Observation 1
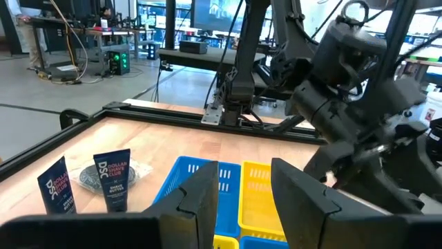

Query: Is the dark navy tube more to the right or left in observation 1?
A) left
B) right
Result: A
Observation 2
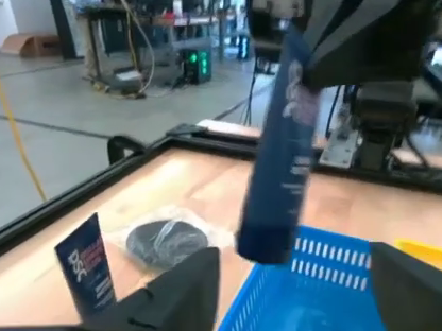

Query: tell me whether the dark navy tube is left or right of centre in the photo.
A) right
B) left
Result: B
